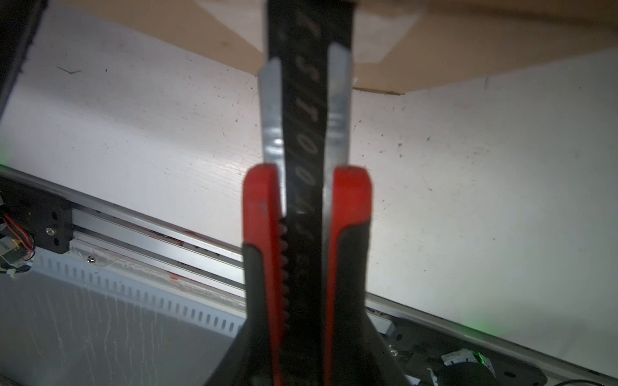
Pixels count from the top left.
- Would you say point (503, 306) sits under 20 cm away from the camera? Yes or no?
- no
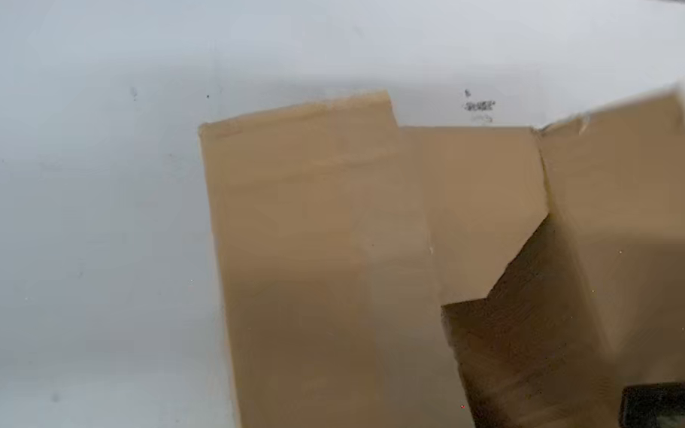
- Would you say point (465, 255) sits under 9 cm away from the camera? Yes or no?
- no
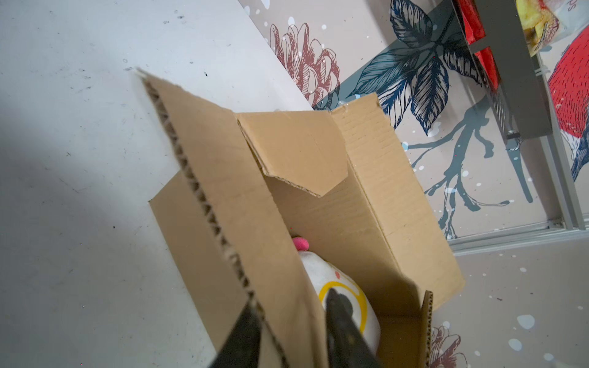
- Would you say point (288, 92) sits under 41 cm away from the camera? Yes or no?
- no
